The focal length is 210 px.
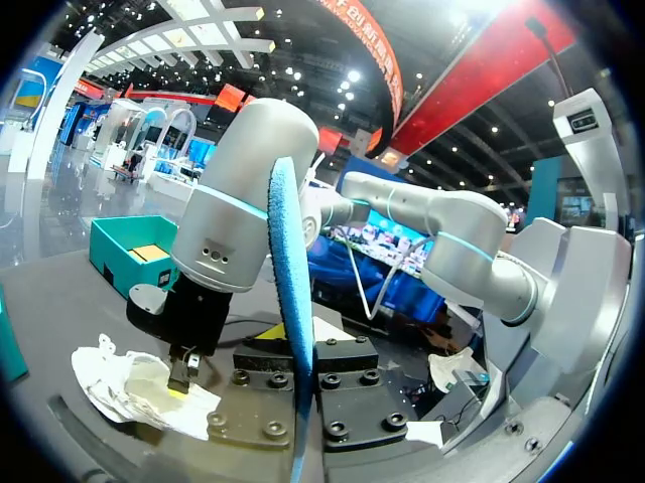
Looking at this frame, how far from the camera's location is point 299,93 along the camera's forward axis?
533.3 centimetres

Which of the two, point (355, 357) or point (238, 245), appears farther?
point (238, 245)

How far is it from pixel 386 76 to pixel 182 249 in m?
4.696

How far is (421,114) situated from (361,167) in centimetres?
328.2

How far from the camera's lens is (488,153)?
12.809 feet

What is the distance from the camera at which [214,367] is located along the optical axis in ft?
1.265

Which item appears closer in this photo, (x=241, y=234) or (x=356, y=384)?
(x=356, y=384)

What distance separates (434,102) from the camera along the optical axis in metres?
3.223

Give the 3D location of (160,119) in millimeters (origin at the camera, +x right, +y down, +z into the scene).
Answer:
(-3808, -2997, 3565)

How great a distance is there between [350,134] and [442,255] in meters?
6.940

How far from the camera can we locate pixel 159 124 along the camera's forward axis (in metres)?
3.591

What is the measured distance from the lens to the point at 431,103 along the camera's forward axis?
3306 millimetres

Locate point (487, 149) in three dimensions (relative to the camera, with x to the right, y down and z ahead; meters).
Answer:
(4.466, -2.381, 3.811)

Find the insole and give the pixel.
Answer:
[292, 301]

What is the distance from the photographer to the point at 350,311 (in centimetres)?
279.9

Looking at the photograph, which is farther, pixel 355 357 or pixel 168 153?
pixel 168 153

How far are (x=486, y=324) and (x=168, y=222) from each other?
113.5 cm

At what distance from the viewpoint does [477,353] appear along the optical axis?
84.9cm
